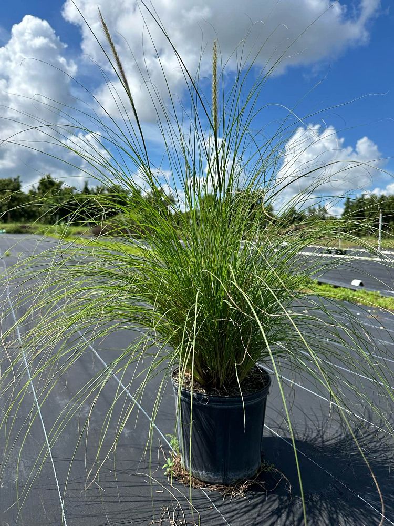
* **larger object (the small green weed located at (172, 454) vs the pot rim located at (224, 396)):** The pot rim
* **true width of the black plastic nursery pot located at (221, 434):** 0.25 m
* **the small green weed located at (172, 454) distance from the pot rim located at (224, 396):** 0.37 m
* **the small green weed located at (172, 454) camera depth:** 1.65 m
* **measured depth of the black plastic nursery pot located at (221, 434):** 1.45 m
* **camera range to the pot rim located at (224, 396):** 1.42 m
